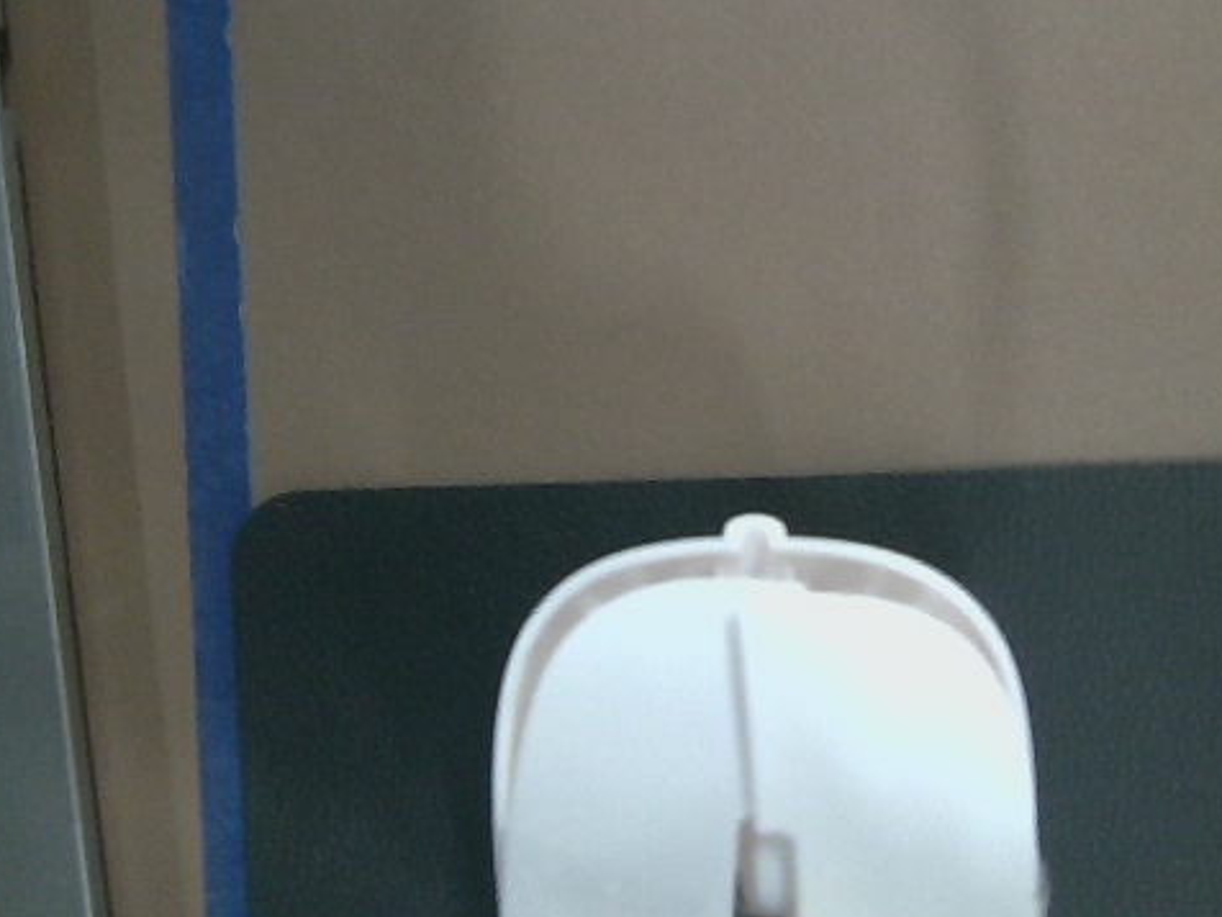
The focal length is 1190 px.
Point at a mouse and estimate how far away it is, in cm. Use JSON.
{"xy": [761, 746], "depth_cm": 13.9}
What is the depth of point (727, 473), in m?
0.183
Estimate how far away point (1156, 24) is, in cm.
17.8
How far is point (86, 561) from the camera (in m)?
0.187
